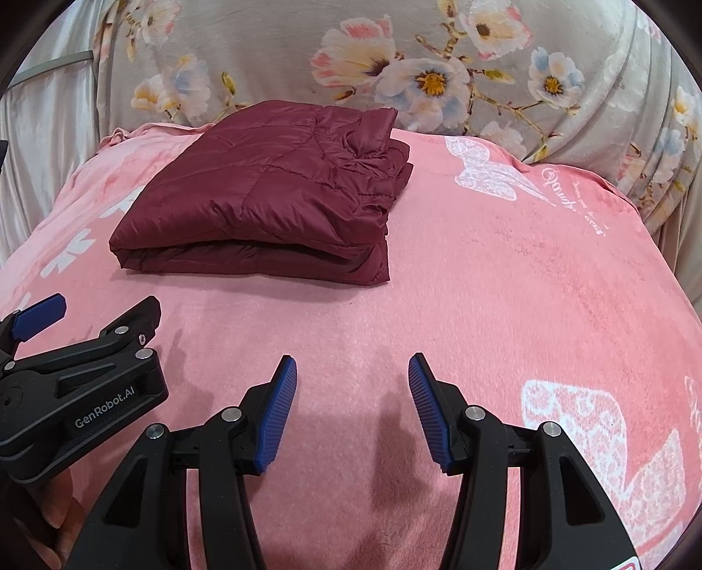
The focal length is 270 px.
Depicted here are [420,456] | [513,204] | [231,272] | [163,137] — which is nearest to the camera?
[420,456]

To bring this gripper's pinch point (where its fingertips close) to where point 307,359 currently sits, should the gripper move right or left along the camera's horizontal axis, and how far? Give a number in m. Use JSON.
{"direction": "left", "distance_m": 0.026}

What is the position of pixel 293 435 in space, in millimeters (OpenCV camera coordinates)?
(-28, 68, 115)

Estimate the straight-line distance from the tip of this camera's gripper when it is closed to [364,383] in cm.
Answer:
1.5

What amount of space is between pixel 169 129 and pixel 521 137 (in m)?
0.910

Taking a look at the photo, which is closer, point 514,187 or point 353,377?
point 353,377

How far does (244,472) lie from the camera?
0.200 feet

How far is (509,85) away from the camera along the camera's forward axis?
1.275ft

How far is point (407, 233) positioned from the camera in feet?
0.815

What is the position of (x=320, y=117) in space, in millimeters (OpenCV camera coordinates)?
(-35, -195, 254)

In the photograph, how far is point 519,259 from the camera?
23.2cm

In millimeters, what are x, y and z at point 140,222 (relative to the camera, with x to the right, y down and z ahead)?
(-164, -55, 157)

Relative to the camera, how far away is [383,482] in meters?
0.100

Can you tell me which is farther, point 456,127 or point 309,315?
point 456,127

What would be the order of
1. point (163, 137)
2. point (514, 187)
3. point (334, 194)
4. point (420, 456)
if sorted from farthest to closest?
point (163, 137) > point (514, 187) > point (334, 194) > point (420, 456)

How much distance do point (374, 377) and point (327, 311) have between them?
0.055 m

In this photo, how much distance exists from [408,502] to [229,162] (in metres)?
0.248

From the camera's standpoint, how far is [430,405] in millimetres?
87

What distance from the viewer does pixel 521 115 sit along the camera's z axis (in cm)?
43.4

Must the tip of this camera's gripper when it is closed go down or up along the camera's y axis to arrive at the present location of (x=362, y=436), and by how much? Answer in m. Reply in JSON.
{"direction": "down", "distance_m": 0.032}

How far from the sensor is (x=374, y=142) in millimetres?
231

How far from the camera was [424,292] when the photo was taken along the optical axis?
0.191 metres

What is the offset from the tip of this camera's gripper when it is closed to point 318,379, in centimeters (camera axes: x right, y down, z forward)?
(-1.9, 0.9, 0.9)

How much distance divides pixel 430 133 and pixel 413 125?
1.77 inches

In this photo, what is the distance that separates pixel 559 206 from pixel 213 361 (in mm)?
570

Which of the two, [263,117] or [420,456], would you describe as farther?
[263,117]

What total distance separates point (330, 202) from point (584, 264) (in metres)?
0.313
